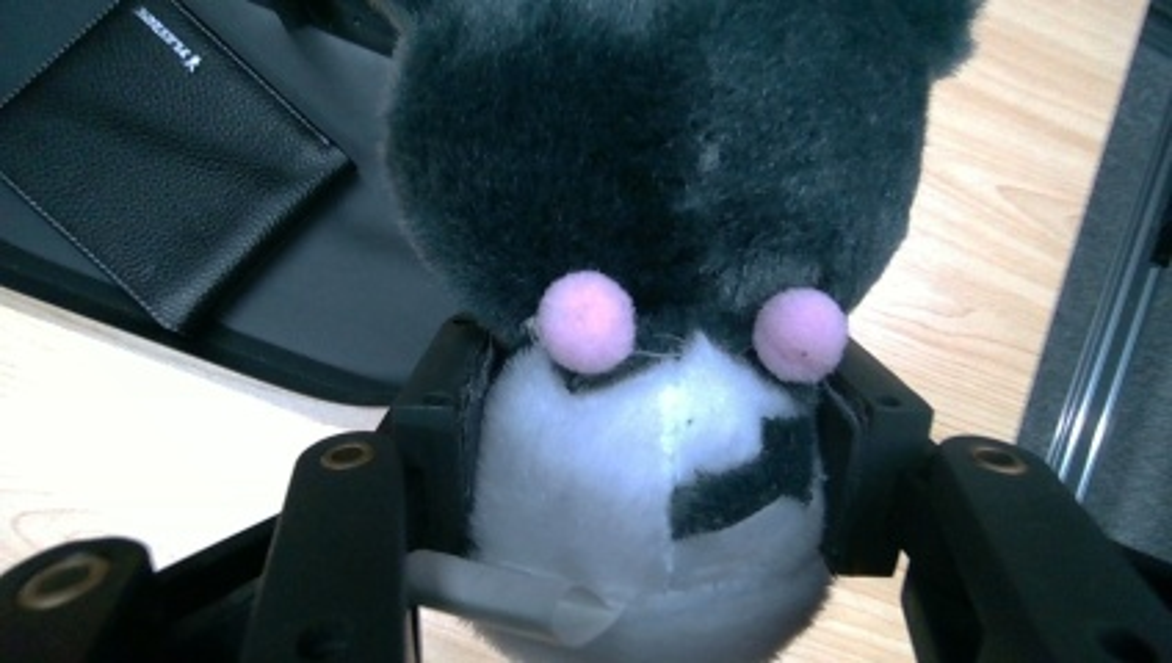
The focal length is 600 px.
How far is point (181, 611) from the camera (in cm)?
6.3
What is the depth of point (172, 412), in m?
0.245
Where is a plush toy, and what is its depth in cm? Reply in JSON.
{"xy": [653, 150], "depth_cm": 6.8}
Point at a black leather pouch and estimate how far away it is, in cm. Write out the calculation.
Pixel: (164, 158)
Opposite edges: (54, 56), (262, 250)
Size in pixels = √((262 − 54)² + (250 − 56)²) = 284 px
True size ≈ 10.6 cm
Depth = focal length × true size / size in pixels = 600 × 10.6 / 284 = 22.4 cm
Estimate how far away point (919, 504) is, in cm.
7.4
